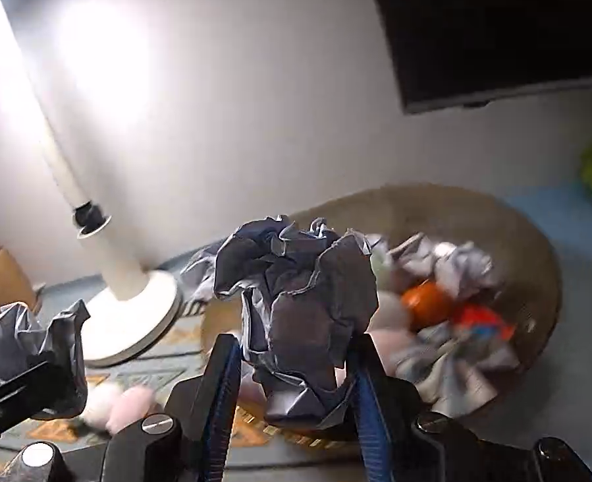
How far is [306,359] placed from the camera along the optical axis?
10.4cm

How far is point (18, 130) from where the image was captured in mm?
446

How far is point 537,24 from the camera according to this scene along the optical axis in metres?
0.250

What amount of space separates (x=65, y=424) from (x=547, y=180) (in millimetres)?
615

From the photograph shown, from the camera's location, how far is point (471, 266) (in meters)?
0.275

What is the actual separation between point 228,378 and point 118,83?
42.2cm

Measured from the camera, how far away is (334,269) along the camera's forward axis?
0.102 m

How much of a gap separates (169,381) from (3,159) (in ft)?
1.344

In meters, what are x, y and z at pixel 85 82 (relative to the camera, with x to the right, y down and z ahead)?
(-0.250, -0.189, 0.410)

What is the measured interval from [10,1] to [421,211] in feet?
1.796

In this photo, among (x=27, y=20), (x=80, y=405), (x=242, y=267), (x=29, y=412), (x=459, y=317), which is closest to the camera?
(x=242, y=267)

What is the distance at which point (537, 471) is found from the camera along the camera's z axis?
61mm

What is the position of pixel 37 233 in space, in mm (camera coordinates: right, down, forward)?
(-396, -12, 535)

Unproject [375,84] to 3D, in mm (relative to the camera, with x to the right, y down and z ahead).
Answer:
(83, -164, 400)

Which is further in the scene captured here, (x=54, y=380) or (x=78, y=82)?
(x=78, y=82)

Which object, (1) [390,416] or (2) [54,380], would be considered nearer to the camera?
(1) [390,416]

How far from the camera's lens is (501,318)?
26.6 centimetres

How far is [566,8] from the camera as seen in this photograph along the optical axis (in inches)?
9.30

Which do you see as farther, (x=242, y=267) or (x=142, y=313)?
(x=142, y=313)

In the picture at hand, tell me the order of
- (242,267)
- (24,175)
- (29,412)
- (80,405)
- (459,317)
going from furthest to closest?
(24,175), (459,317), (80,405), (29,412), (242,267)

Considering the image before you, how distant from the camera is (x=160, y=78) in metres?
0.409

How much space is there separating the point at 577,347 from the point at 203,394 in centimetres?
29.3

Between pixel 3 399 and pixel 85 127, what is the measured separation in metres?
0.399
